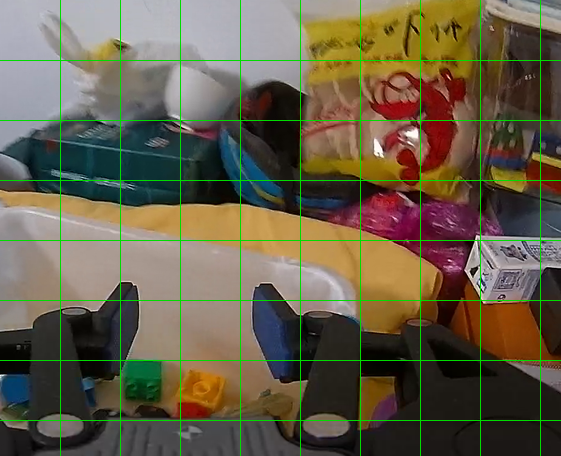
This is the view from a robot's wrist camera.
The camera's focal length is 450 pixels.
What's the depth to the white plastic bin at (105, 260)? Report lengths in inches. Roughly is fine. Roughly 13 in.
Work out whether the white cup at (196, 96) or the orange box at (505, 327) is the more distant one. The white cup.
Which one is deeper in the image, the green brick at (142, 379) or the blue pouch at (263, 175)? The blue pouch.
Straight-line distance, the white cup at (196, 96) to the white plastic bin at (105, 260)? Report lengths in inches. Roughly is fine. Roughly 14 in.
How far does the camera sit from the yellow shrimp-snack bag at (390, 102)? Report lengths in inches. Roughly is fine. Roughly 19 in.
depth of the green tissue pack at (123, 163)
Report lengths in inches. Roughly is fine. Roughly 22 in.
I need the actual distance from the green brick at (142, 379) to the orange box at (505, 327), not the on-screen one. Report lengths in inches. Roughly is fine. Roughly 11 in.
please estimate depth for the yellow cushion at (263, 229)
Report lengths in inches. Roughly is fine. Roughly 19 in.
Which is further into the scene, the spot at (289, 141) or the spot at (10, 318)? The spot at (289, 141).
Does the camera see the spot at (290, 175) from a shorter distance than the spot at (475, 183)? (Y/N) N.
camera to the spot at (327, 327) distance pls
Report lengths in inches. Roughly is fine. Roughly 4 in.
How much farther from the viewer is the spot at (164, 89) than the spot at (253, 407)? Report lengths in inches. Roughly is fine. Roughly 11 in.
